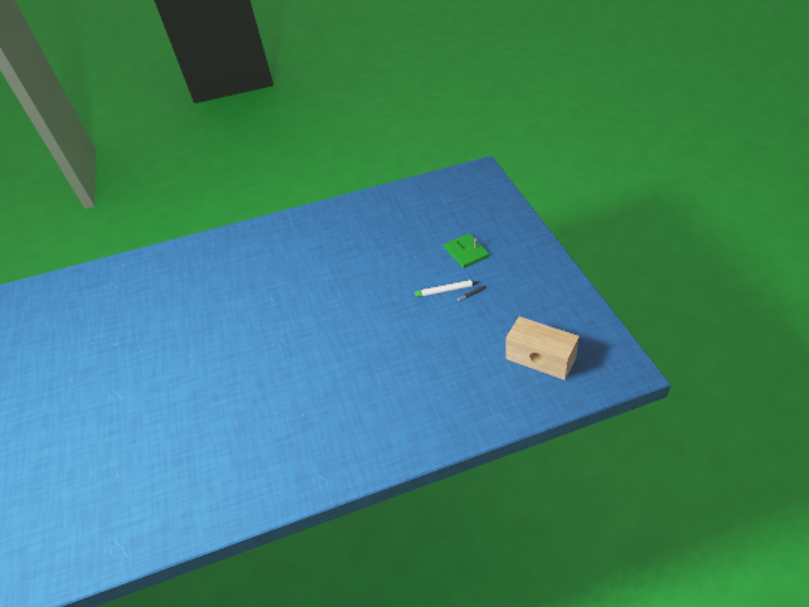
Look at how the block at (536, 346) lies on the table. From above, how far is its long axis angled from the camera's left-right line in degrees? 31
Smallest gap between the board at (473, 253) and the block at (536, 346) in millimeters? 169
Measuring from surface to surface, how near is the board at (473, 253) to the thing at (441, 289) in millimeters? 36
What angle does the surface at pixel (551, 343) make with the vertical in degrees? 89
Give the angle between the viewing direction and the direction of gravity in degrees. 45
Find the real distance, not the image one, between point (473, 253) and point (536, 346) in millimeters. 247
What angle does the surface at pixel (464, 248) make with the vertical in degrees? 89
